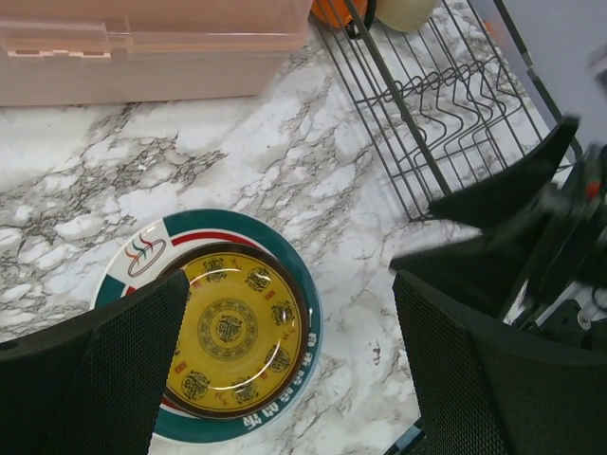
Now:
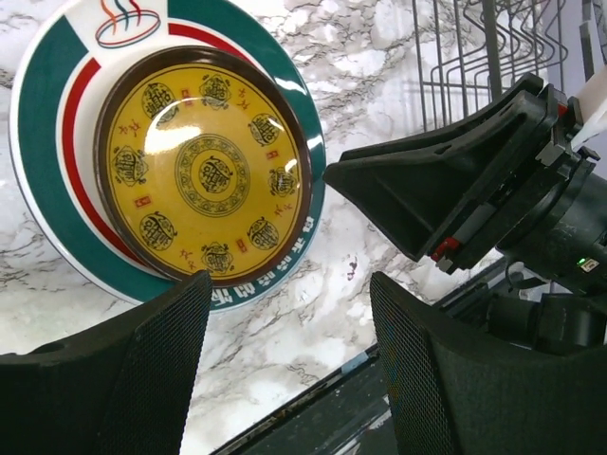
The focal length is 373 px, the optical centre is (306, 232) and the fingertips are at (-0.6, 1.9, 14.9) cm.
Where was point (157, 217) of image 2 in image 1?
[193, 374]
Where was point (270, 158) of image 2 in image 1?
[269, 298]
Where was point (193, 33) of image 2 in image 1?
[190, 237]
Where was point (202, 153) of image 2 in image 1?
[215, 316]
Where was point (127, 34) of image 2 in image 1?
[147, 261]
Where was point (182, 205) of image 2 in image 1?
[209, 359]
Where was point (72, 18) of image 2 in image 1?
[111, 272]
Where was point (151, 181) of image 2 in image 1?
[183, 350]
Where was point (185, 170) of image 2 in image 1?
[205, 333]
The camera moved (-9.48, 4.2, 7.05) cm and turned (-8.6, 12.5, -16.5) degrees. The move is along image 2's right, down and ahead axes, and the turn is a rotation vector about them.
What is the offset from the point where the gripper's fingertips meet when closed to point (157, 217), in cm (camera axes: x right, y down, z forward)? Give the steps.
Same point in image 1: (193, 374)
Lens distortion: small
Corrected for the turn = (193, 374) rotated by (8.6, -12.5, 16.5) degrees = (72, 273)
Shift in x = 72 - 157 = -85 px
Pixels from centre = 72 - 306 = -234 px
Depth = (focal length * move right - pixels from centre * move ahead) / shift = (373 * (-9.48) - (-234) * 7.05) / (-85) = (-3536.04 - (-1649.7)) / (-85) = -1886.34 / (-85) = 22.2 cm
Right of the camera = (x - centre x) * depth / focal length = (157 - 306) * 22.2 / 373 = -8.9 cm
Down from the camera = (y - centre y) * depth / focal length = (217 - 232) * 22.2 / 373 = -0.9 cm
From the fingertips = (right, down, depth) - fingertips = (-8.9, -0.9, 22.2) - (-0.6, 1.9, 14.9) = (-8.3, -2.8, 7.3) cm
Between the fingers? no
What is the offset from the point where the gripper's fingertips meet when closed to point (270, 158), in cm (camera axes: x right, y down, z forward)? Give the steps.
Same point in image 1: (269, 298)
Lens distortion: small
Corrected for the turn = (269, 298) rotated by (8.6, -12.5, 16.5) degrees = (176, 218)
Shift in x = 176 - 270 = -94 px
Pixels from centre = 176 - 306 = -130 px
Depth = (focal length * move right - pixels from centre * move ahead) / shift = (373 * (-9.48) - (-130) * 7.05) / (-94) = (-3536.04 - (-916.5)) / (-94) = -2619.54 / (-94) = 27.9 cm
Right of the camera = (x - centre x) * depth / focal length = (270 - 306) * 27.9 / 373 = -2.7 cm
Down from the camera = (y - centre y) * depth / focal length = (158 - 232) * 27.9 / 373 = -5.5 cm
From the fingertips = (right, down, depth) - fingertips = (-2.7, -5.5, 27.9) - (-0.6, 1.9, 14.9) = (-2.1, -7.4, 13.0) cm
Between the fingers? no
